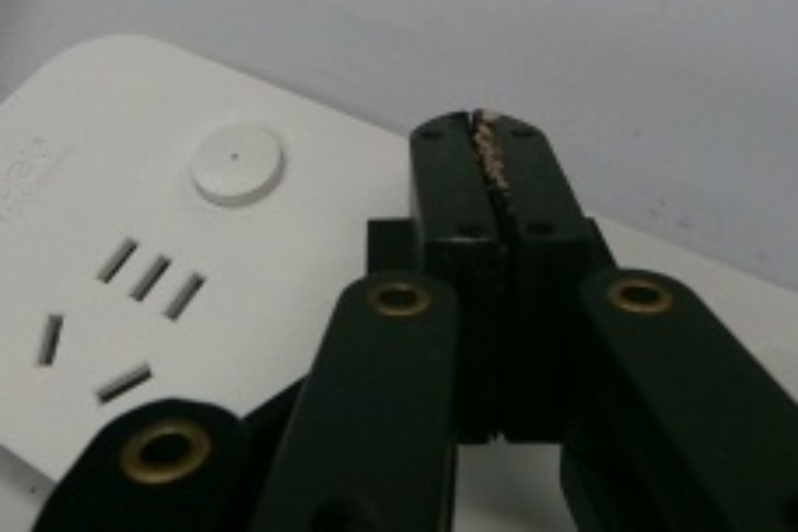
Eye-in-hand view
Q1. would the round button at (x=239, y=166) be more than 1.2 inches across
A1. No

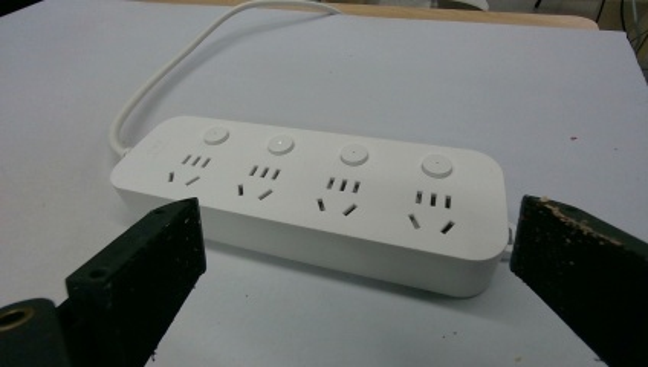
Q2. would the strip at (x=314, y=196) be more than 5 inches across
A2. No

